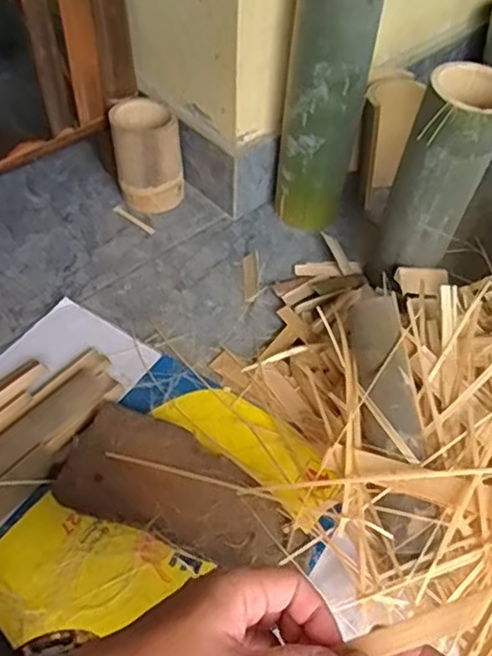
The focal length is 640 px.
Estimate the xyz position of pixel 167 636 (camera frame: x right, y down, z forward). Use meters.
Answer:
(-0.038, 0.152, 0.315)

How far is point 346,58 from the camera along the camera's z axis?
2.246 feet

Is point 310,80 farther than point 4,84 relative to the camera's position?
No

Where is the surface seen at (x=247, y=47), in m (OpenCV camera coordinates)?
(0.002, -0.320, 0.727)

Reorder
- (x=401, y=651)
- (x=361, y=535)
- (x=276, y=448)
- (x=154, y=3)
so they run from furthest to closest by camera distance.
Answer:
(x=154, y=3) → (x=276, y=448) → (x=361, y=535) → (x=401, y=651)

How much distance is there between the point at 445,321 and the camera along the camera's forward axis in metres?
0.630

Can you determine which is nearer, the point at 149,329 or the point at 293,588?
the point at 293,588

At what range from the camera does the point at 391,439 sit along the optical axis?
1.939 ft

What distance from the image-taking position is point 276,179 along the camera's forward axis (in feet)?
2.842

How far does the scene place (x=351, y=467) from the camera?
579mm

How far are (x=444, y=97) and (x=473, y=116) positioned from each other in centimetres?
3.2

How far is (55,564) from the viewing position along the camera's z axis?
571 millimetres

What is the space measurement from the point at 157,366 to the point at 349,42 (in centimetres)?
40.4

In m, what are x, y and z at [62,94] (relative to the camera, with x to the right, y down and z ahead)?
(-0.222, -0.282, 0.779)

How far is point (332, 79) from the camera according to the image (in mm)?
701

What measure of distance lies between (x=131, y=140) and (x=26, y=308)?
244 mm

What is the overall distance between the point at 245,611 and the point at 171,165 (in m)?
0.619

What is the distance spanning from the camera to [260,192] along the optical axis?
872mm

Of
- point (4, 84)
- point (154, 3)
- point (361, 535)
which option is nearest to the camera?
point (361, 535)

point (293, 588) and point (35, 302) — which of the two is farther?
point (35, 302)

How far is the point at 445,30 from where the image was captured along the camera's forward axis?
995 mm

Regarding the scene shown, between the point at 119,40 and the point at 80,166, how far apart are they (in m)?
0.207

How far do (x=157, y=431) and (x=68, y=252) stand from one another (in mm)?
309
